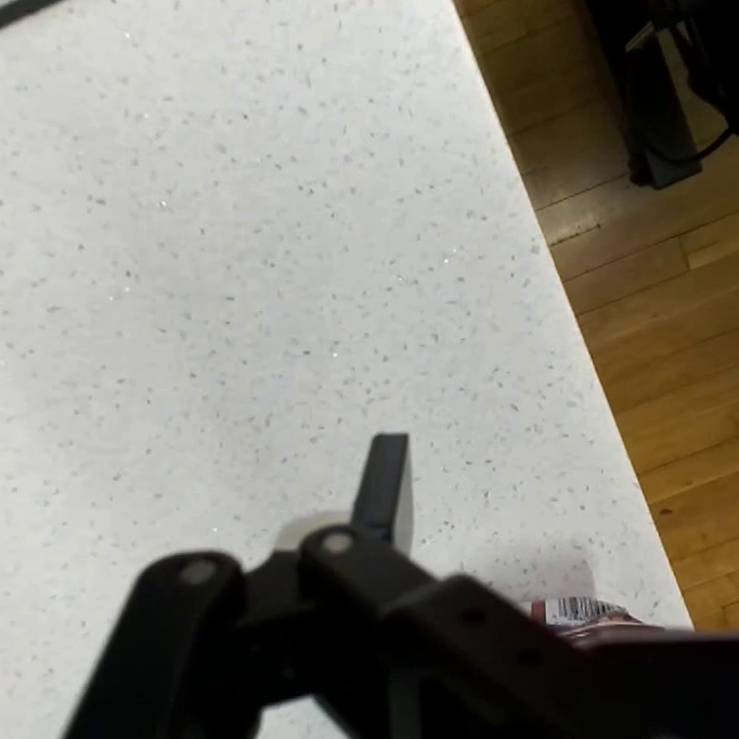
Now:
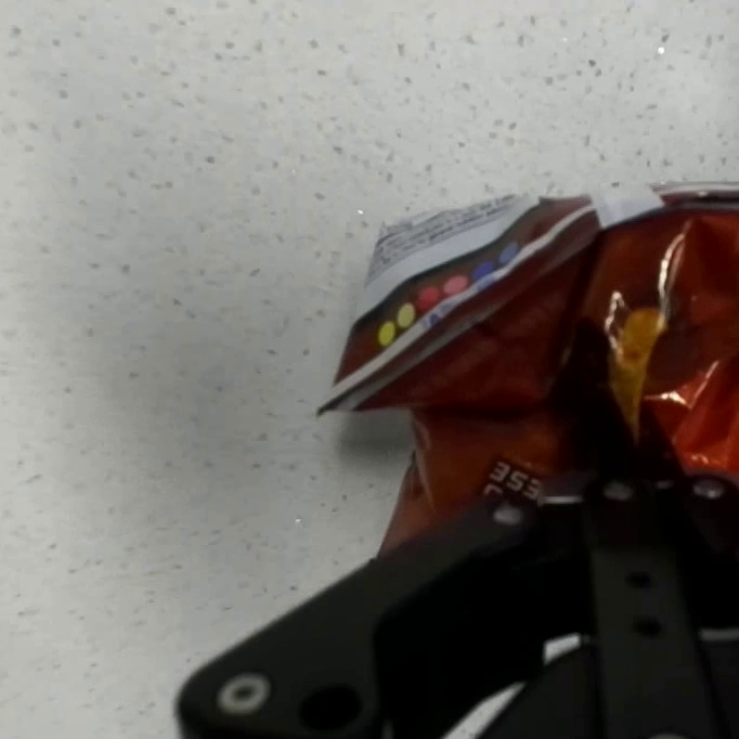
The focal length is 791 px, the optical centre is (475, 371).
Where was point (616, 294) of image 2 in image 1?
out of view
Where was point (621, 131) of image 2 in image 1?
[480, 553]
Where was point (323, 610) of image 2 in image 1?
on the gripper
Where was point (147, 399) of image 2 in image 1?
out of view
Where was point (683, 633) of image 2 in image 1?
on the gripper
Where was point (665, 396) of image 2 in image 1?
out of view
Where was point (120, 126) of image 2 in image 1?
hidden
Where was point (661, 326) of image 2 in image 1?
out of view
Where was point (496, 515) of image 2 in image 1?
on the gripper
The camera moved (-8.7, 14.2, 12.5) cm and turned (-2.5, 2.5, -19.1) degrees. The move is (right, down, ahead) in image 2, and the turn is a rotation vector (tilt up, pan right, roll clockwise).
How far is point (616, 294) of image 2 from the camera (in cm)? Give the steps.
In image 1: out of view, so can't triangulate
Estimated depth: about 14.7 cm
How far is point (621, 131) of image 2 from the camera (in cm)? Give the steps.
In image 1: (480, 553)
Lens distortion: small
Corrected for the turn = (480, 553) rotated by (2.5, -2.5, 19.1) degrees = (392, 504)
Shift in y = 504 - 131 = 373 px
Pixels from centre = 504 - 371 = 133 px
Depth = (focal length * move down - pixels from centre * move ahead) / shift = (791 * 14.2 - 133 * 12.5) / 373 = (11232.2 - 1662.5) / 373 = 9569.7 / 373 = 25.7 cm
